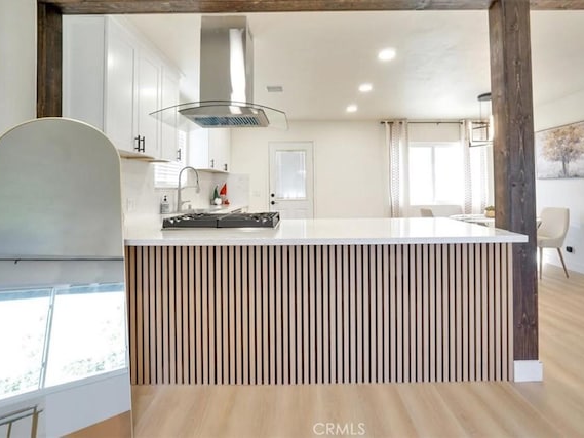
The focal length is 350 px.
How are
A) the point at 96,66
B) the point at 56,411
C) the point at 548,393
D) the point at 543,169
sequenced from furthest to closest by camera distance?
the point at 543,169 > the point at 96,66 > the point at 548,393 > the point at 56,411

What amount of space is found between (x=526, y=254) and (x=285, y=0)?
2122 mm

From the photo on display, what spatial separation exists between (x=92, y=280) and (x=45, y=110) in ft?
3.89

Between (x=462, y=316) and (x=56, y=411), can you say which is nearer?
(x=56, y=411)

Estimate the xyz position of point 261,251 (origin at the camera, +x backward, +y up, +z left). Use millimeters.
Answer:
(-2099, -199, 184)

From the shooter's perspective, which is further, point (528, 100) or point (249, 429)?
point (528, 100)

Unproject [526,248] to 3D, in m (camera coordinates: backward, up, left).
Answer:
(-2.06, -0.18, -1.41)

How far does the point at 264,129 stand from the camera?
6.49m

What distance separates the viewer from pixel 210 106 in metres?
2.44

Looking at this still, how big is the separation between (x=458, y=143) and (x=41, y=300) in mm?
6779

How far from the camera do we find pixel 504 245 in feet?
6.82

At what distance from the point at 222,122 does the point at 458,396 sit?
7.97 feet

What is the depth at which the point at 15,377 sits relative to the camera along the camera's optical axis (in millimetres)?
1536

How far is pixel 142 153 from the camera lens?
9.53 feet

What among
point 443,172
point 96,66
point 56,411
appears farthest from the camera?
point 443,172

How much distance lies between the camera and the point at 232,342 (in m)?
2.11

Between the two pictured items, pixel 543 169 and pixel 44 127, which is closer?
pixel 44 127

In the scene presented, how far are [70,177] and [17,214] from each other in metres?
0.27

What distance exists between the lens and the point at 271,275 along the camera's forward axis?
6.89 ft

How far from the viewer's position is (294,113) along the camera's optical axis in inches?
232

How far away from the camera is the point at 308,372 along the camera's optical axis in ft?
6.93

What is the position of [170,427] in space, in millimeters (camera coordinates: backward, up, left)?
(-1733, -1032, 598)

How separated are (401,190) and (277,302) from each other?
496 centimetres
